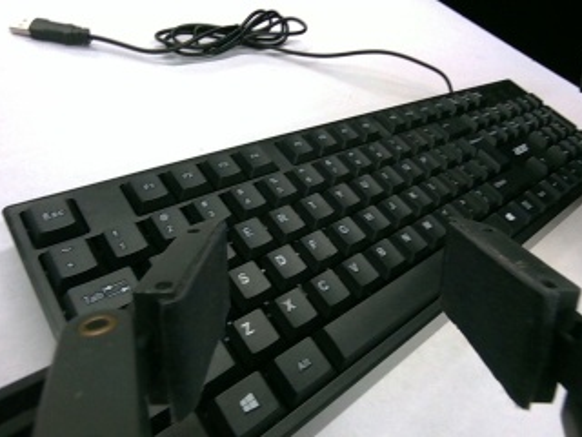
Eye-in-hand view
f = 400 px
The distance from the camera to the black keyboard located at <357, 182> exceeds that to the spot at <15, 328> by 6.8 centimeters.
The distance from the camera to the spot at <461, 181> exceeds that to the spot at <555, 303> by 17.7 centimeters.
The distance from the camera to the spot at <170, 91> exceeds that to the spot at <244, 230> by 9.0 centimeters.
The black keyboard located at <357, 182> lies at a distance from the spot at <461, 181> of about 7.5 centimeters.
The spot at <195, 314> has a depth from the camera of 7.9 centimeters.
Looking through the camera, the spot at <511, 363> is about 7.3 centimeters away.
